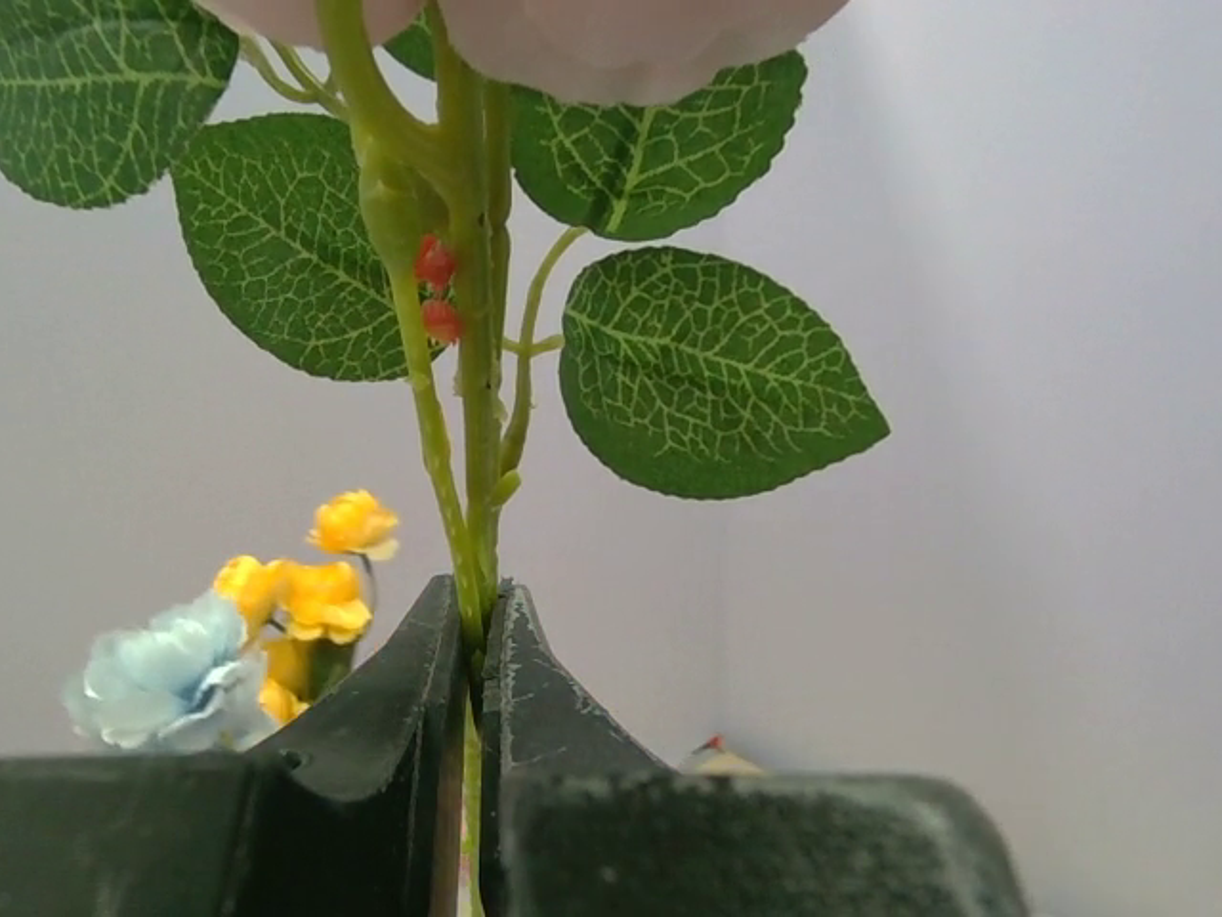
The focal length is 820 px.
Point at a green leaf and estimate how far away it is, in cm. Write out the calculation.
Pixel: (716, 400)
Opposite edges: (571, 423), (819, 318)
Span in the image = sqrt((819 - 571)^2 + (423 - 318)^2) = 269 px
Physical span: about 3.4 cm
Depth = focal length * physical span / span in the image = 820 * 3.4 / 269 = 10.4 cm
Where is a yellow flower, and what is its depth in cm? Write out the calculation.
Pixel: (358, 524)
Opposite edges: (316, 518), (394, 528)
Span in the image = sqrt((394 - 316)^2 + (528 - 518)^2) = 79 px
Physical span: about 4.9 cm
Depth = focal length * physical span / span in the image = 820 * 4.9 / 79 = 50.9 cm
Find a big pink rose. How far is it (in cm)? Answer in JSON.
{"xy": [604, 52], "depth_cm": 7.0}
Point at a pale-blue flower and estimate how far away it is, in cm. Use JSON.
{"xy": [159, 696], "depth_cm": 30.9}
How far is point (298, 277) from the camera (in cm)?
11.1
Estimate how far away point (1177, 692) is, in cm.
67.5
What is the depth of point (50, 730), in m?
0.595
